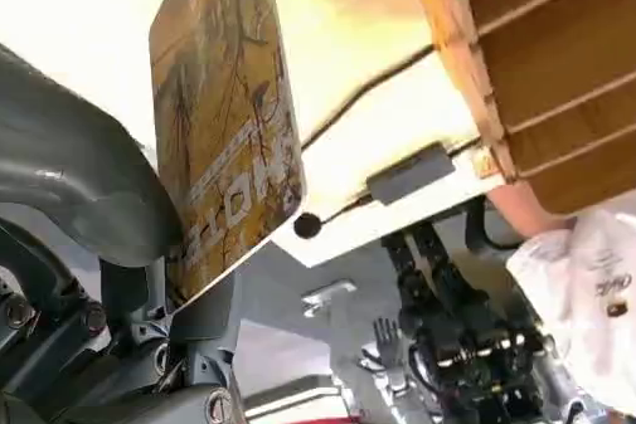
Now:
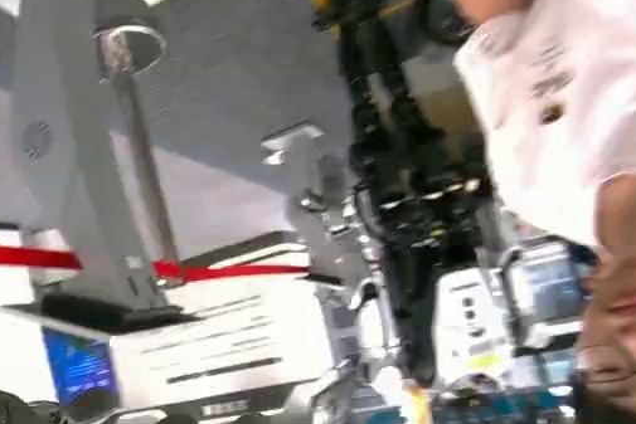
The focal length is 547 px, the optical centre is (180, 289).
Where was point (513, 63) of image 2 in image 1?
[570, 267]
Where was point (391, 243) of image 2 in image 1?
[450, 399]
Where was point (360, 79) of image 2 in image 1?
[402, 250]
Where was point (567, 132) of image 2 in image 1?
[635, 325]
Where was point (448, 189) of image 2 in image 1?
[500, 345]
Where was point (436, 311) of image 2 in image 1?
out of view
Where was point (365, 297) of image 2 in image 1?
out of view
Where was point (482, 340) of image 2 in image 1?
out of view
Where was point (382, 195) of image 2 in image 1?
[437, 354]
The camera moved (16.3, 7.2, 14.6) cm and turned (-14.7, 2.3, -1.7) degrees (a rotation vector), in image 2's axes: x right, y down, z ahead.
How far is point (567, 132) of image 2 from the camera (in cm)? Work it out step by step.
Same point in image 1: (635, 325)
Lens distortion: too large to triangulate
Estimated depth ≈ 73.1 cm
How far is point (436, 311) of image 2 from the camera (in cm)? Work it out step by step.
Same point in image 1: out of view, so can't triangulate
Estimated depth ≈ 175.7 cm
